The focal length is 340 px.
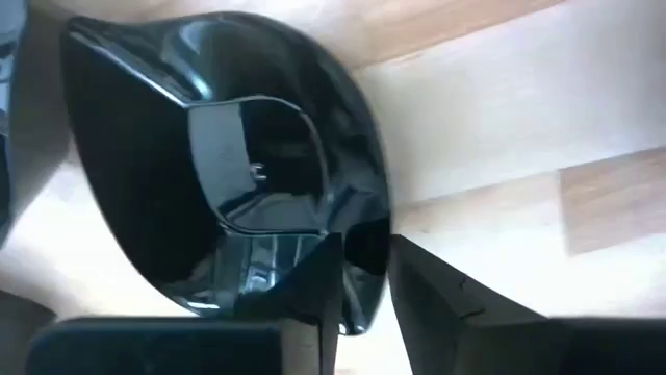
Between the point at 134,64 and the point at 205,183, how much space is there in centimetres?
4.2

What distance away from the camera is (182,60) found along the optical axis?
102 millimetres

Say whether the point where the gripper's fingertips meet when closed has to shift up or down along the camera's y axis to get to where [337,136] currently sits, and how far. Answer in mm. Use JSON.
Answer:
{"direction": "up", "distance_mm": 34}

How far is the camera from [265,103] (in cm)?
10.3

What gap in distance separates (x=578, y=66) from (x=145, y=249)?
0.147 meters

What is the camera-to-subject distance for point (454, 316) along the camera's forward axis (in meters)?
0.061

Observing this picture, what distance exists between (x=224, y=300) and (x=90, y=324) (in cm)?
9.7

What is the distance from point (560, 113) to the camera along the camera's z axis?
0.306ft

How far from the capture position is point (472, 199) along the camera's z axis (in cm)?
10.6

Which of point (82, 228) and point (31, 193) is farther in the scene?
point (82, 228)

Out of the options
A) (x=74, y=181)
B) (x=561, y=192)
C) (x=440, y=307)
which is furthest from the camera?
(x=74, y=181)

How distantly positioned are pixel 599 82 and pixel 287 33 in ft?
0.277

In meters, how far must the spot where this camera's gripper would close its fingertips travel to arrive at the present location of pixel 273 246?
0.033

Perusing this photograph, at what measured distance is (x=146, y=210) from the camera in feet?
0.391

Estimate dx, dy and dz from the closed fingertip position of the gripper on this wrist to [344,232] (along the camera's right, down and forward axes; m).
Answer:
(-0.007, -0.004, 0.005)

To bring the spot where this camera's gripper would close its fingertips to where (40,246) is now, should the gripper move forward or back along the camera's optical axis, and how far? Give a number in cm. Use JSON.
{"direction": "forward", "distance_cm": 3.3}

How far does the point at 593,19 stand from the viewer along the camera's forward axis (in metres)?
0.084

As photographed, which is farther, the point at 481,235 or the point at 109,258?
the point at 109,258

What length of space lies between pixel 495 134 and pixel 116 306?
165 millimetres

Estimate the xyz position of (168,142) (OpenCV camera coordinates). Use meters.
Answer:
(-0.055, -0.016, 0.112)

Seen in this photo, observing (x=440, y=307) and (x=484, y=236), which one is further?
(x=484, y=236)

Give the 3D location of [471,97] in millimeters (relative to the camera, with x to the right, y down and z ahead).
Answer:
(39, -26, 95)

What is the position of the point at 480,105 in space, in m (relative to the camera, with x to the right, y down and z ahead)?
(0.041, -0.024, 0.096)

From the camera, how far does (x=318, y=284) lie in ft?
0.237

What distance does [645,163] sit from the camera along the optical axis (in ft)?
0.311

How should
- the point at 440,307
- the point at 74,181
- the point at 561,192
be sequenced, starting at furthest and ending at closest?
1. the point at 74,181
2. the point at 561,192
3. the point at 440,307

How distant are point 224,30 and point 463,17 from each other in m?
0.065
